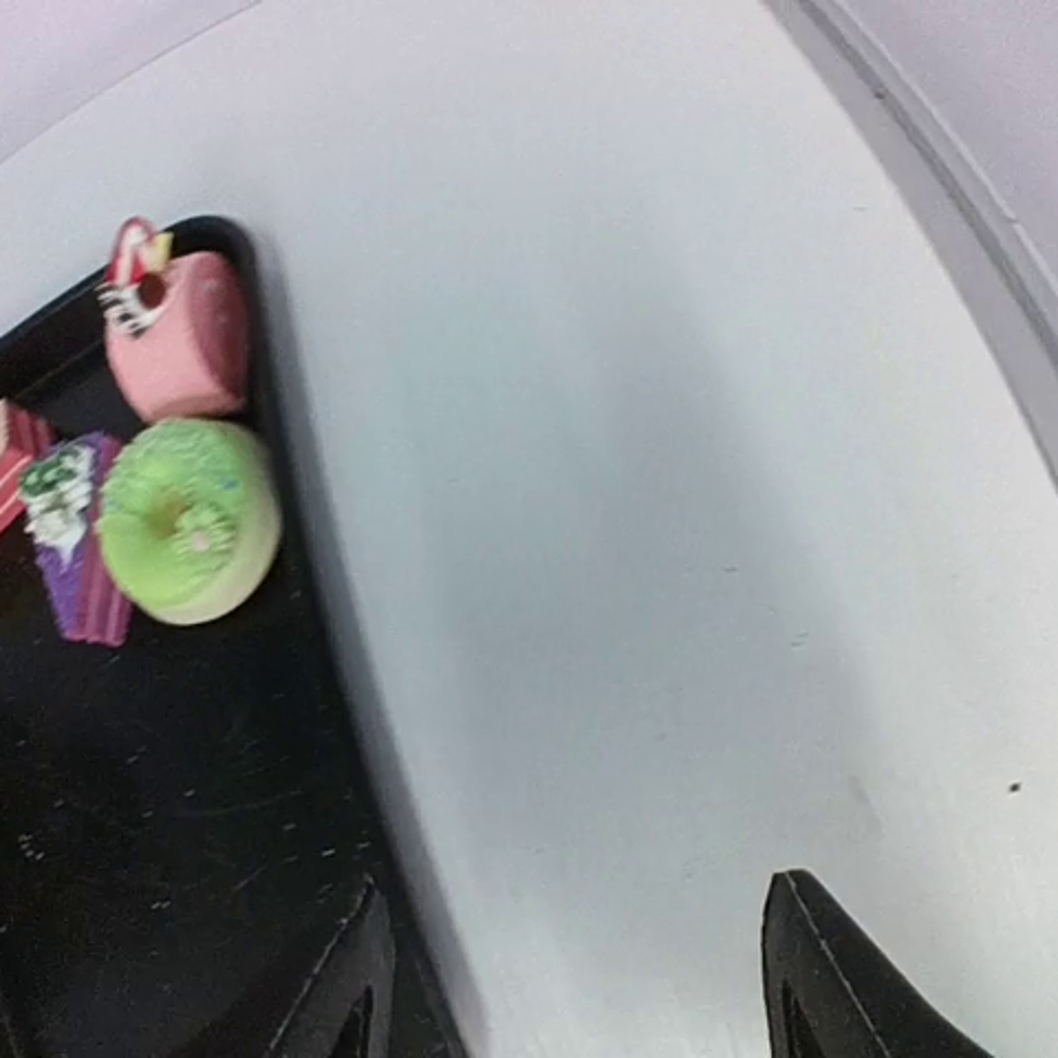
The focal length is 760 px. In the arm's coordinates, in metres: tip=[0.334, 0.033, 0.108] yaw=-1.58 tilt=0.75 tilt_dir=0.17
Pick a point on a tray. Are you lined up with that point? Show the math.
Tray: pixel (113, 836)
Where the gripper would land if lowered straight down: (642, 823)
Error right in the picture ≈ -0.189 m
Error up in the picture ≈ -0.019 m
Picture right, in the arm's axes = (cos(yaw), sin(yaw)) = (cos(-1.58), sin(-1.58)) = (-0.009, -1.000)
Picture up, in the arm's axes = (-sin(yaw), cos(yaw)) = (1.000, -0.009)
Move = error right * picture right + error up * picture up = -0.189 * (-0.009, -1.000) + (-0.019) * (1.000, -0.009) = (-0.017, 0.189) m
New position = tip + move = (0.334, 0.033) + (-0.017, 0.189) = (0.317, 0.222) m
Distance to move = sqrt((-0.017)^2 + 0.189^2) = 0.190 m
Lined up (within 0.02 m)? 0.190 >= 0.02, so no
